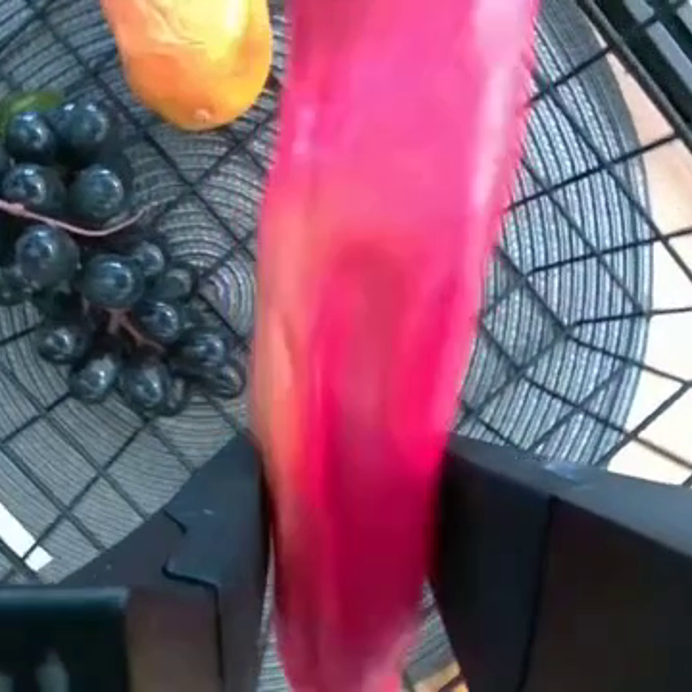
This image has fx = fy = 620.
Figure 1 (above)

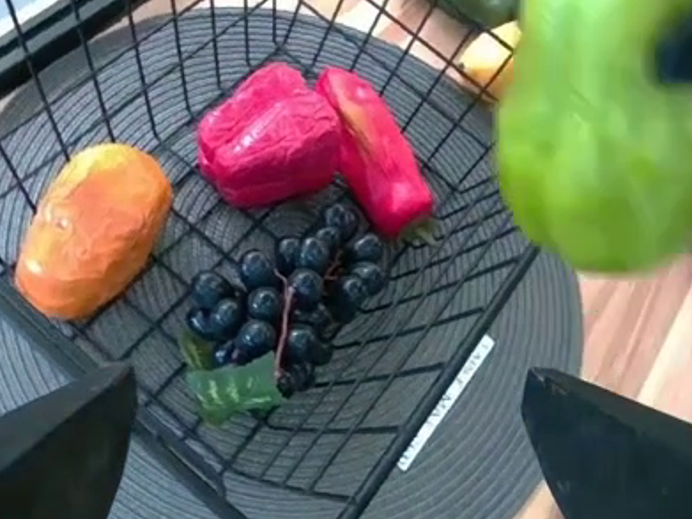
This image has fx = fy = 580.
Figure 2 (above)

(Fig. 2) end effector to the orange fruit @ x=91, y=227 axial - 152 mm
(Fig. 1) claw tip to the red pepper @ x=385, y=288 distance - 41 mm
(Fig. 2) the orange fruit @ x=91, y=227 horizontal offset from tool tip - left by 99 mm
